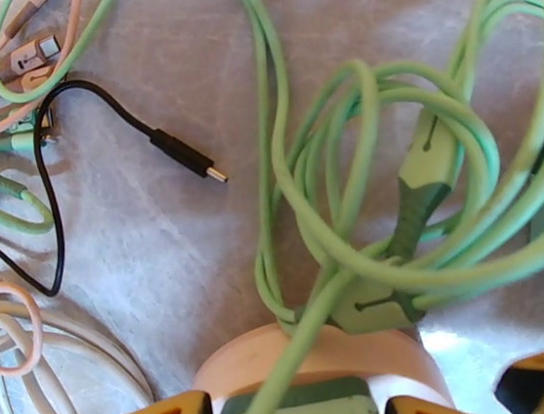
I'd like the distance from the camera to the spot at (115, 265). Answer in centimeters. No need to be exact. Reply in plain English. From the lens, the spot at (115, 265) is about 15 centimeters away.
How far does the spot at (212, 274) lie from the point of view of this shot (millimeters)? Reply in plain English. Relative to the camera, the spot at (212, 274) sits at a depth of 147 millimeters.
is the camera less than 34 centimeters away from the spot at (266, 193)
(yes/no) Yes.
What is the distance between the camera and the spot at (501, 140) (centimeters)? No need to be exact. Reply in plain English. The spot at (501, 140) appears at a camera distance of 13 centimeters.
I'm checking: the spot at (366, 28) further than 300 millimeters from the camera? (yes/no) No.
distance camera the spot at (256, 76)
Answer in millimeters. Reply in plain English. Looking through the camera, the spot at (256, 76) is about 133 millimeters away.
